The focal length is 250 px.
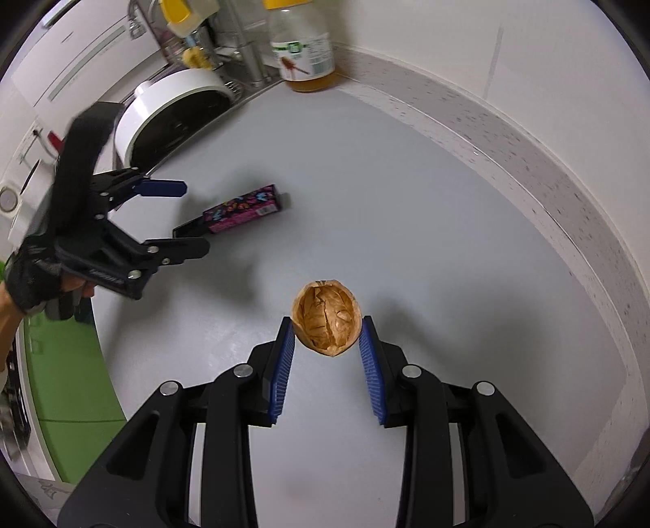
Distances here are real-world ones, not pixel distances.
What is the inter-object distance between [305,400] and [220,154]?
0.32 m

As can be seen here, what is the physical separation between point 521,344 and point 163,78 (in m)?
0.53

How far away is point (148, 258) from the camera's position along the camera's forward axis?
14.0 cm

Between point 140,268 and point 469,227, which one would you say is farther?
point 469,227

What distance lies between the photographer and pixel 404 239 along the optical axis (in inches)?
8.53

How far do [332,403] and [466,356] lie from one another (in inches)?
4.58

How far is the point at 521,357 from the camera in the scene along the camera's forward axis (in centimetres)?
16.0

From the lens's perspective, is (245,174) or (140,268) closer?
(140,268)

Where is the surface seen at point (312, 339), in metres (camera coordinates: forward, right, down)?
(0.116, -0.006, 0.037)

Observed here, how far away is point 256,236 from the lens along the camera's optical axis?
0.24 metres

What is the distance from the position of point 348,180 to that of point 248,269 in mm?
135

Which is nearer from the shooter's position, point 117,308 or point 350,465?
point 350,465

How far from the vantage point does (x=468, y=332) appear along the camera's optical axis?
179mm

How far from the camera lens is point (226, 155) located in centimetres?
29.7

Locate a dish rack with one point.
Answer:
(195, 45)

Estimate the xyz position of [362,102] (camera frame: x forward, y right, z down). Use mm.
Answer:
(299, 53, -227)

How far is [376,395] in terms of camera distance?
74 millimetres

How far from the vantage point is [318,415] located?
0.17m
